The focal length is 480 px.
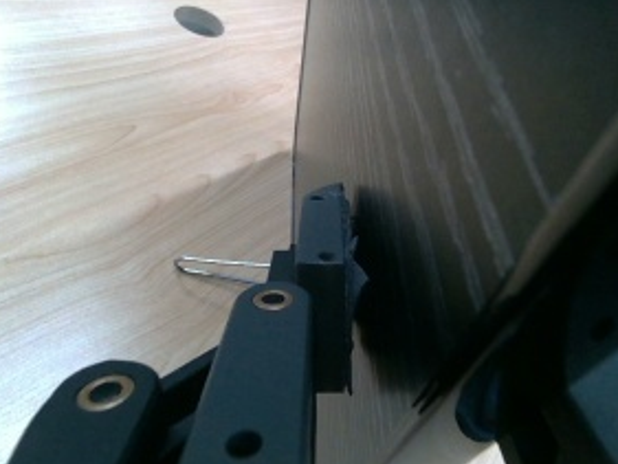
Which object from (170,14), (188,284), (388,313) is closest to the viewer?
(388,313)

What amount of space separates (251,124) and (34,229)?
0.193 m

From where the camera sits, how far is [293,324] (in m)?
0.072

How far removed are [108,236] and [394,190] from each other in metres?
0.249

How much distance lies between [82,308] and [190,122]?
17.7 centimetres

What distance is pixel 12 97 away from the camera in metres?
0.326

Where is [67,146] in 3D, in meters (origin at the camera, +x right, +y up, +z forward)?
(-0.159, 0.057, 0.320)

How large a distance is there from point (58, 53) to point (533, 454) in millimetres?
411

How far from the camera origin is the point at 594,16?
3.7 centimetres

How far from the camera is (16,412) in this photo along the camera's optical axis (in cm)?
22.2

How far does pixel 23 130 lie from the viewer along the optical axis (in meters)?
0.314

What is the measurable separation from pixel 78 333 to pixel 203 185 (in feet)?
0.440

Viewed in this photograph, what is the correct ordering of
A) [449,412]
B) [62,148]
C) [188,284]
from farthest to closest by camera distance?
[62,148]
[188,284]
[449,412]

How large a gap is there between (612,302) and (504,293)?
10 millimetres

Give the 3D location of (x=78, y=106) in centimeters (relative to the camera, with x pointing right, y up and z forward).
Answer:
(-16.4, 8.9, 34.4)

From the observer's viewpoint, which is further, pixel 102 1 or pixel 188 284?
pixel 102 1

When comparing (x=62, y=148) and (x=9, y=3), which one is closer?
(x=62, y=148)

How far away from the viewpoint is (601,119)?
35 millimetres

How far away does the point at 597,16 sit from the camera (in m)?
0.037

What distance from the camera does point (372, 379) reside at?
8.7 centimetres

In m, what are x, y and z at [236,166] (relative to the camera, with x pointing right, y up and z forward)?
(-0.056, 0.051, 0.372)

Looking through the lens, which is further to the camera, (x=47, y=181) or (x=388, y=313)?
(x=47, y=181)

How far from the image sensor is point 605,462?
0.156 feet
